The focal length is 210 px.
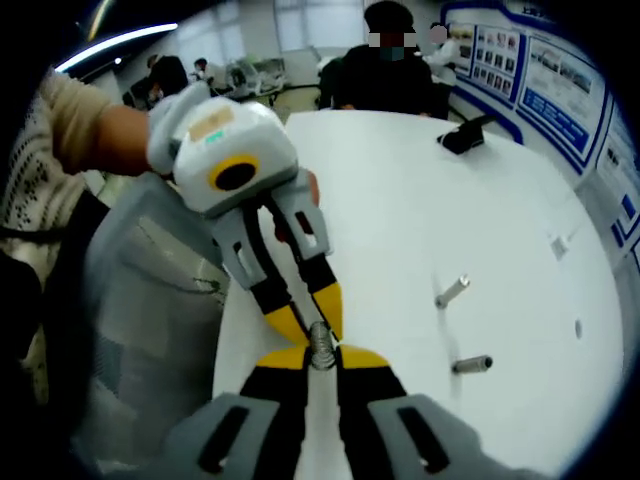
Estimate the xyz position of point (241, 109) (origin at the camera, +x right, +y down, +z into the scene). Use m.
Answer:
(-0.041, -0.070, 0.084)

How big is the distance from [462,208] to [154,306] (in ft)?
1.527

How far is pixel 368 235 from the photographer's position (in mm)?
270

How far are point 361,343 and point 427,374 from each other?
8.0 cm

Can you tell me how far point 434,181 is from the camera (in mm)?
332

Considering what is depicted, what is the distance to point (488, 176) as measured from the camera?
347 mm

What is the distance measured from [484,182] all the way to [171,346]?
0.606 m

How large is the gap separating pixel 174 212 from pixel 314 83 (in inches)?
180.97

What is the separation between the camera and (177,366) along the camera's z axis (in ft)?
0.602

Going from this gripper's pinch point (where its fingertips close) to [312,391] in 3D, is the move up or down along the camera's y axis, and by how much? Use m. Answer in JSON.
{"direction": "down", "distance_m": 0.077}

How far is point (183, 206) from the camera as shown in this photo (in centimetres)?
19.9

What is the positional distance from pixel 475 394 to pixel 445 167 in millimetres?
402

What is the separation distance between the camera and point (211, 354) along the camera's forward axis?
258 millimetres

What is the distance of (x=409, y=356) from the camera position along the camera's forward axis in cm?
18.2

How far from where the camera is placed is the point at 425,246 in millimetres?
255

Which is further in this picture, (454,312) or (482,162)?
(482,162)

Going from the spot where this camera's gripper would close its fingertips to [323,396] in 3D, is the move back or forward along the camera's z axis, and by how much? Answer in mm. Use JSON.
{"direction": "forward", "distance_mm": 40}

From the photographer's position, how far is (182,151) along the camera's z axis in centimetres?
7.8

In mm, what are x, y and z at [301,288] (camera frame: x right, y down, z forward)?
(-25, 46, 233)

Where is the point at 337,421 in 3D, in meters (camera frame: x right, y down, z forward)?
(0.013, 0.165, 0.149)

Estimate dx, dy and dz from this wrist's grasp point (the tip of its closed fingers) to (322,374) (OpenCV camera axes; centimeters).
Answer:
(-0.5, 6.2, 5.3)

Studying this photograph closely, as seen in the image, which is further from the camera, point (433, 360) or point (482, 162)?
point (482, 162)

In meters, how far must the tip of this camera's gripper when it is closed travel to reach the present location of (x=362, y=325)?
0.090

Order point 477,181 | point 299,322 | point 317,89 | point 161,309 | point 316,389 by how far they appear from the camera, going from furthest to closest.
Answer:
point 317,89, point 477,181, point 161,309, point 316,389, point 299,322

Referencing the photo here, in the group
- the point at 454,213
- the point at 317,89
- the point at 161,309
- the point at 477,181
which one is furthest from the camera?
the point at 317,89

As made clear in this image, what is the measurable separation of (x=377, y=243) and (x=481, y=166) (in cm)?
37.7

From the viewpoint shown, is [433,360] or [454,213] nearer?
[433,360]
